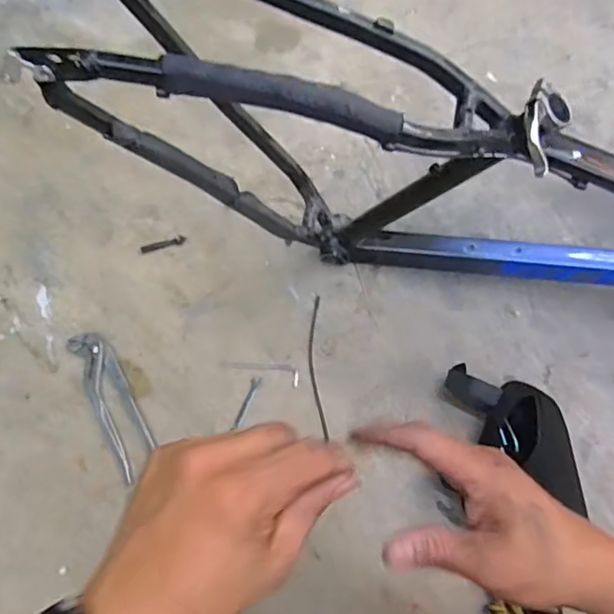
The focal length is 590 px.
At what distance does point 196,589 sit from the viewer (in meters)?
0.270

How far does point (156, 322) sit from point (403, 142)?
49.9 centimetres

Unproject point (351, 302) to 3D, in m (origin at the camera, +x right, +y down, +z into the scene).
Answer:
(0.068, -0.006, 0.877)

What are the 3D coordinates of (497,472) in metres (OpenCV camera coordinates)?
(0.114, 0.098, 0.346)

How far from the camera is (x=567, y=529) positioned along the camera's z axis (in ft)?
1.081

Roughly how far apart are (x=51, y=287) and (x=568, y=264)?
2.498 feet

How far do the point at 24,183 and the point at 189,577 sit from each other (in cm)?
90.7

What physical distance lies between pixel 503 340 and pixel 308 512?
0.607 metres

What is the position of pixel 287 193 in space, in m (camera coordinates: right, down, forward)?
(-0.029, -0.184, 0.958)

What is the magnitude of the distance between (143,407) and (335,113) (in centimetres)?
51.2

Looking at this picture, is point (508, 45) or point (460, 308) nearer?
point (460, 308)

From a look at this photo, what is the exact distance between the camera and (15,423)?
856mm

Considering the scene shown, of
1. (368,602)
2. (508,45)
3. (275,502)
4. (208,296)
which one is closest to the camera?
(275,502)

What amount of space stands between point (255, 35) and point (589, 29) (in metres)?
0.586

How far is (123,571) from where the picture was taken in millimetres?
283

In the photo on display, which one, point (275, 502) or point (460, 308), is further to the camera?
point (460, 308)

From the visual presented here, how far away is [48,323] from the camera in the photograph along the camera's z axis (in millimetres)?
908

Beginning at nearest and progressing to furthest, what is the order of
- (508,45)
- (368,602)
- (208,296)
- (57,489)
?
(368,602) → (57,489) → (208,296) → (508,45)

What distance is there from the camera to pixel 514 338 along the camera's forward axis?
0.836 meters

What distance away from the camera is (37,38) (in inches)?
43.95

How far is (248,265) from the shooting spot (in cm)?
91.6

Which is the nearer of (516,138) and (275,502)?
(275,502)

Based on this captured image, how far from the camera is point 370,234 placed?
2.755 ft
